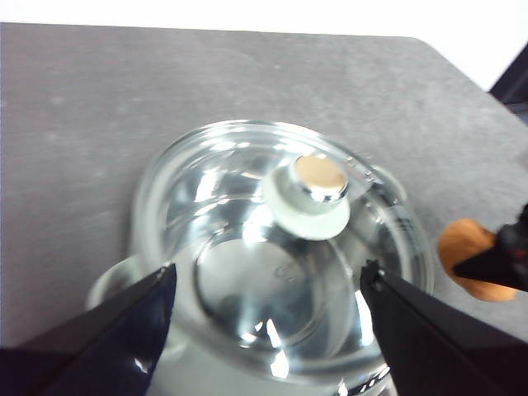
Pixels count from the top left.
I need the lid at the orange-brown potato. Do I move it left or right in the picture? right
Which vertical direction in the image takes the gripper toward the lid, down or up? down
